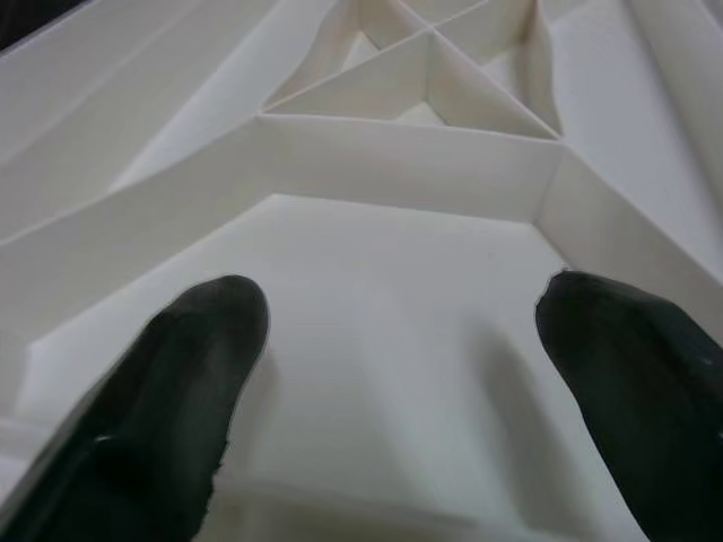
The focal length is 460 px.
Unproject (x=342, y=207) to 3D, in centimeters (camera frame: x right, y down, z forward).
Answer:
(-0.9, -2.3, 16.7)

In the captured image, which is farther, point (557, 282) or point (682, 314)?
point (557, 282)

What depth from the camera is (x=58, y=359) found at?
135 mm

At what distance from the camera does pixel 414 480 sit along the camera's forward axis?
0.363 ft

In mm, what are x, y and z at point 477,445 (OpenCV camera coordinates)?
(27, 42, 111)

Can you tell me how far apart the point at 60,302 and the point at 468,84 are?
0.16 metres

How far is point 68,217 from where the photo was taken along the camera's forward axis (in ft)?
0.43

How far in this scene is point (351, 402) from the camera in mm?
120

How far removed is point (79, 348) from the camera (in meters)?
0.14

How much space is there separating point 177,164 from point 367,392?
9.5 cm

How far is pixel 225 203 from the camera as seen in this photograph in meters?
0.16

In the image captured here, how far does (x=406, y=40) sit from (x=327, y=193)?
0.07 metres

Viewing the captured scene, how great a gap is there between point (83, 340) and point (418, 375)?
0.332 ft

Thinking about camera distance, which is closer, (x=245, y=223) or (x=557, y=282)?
(x=557, y=282)

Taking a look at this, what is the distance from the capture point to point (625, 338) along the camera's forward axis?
73mm

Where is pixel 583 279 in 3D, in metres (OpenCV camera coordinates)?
(0.042, 0.002, 0.089)

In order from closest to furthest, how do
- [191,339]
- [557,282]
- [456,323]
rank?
[191,339], [557,282], [456,323]

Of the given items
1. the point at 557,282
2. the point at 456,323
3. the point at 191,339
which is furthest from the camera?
the point at 456,323

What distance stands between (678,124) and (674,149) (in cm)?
1.6

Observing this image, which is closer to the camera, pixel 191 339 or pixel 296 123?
pixel 191 339

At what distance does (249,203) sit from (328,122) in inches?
1.61

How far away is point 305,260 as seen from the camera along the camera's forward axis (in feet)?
0.51

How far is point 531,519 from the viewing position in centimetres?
10.1
